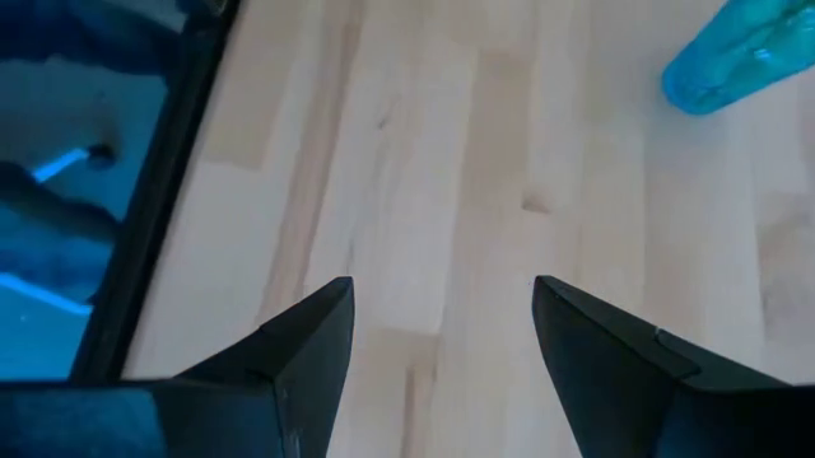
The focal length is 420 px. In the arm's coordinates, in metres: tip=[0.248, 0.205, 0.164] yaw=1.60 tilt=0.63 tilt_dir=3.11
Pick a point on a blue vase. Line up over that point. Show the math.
Blue vase: pixel (751, 48)
Going straight down, the gripper lands at: (410, 326)
Error right in the picture: about 0.224 m
Error up in the picture: about 0.178 m
Picture right, in the arm's axes = (cos(yaw), sin(yaw)) = (cos(1.60), sin(1.60)) = (-0.029, 1.000)
Picture up, in the arm's axes = (-sin(yaw), cos(yaw)) = (-1.000, -0.029)
Move = error right * picture right + error up * picture up = 0.224 * (-0.029, 1.000) + 0.178 * (-1.000, -0.029) = (-0.184, 0.219) m
New position = tip + move = (0.248, 0.205) + (-0.184, 0.219) = (0.064, 0.424) m
Length of the move = sqrt((-0.184)^2 + 0.219^2) = 0.286 m
Already lined up (within 0.02 m)? 0.286 >= 0.02, so no
